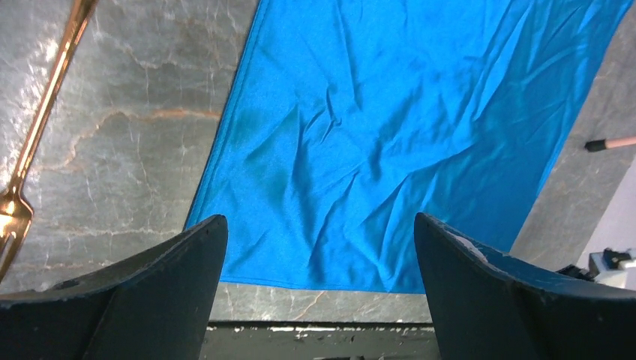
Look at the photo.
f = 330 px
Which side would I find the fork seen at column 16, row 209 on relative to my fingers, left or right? Left.
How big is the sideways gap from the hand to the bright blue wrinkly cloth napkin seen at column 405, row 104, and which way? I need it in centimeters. Right by 8.1 cm.
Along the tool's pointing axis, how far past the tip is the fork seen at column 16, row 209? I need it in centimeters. 2.5 cm.
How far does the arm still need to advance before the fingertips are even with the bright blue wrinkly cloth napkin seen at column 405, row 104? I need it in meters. 0.169 m.
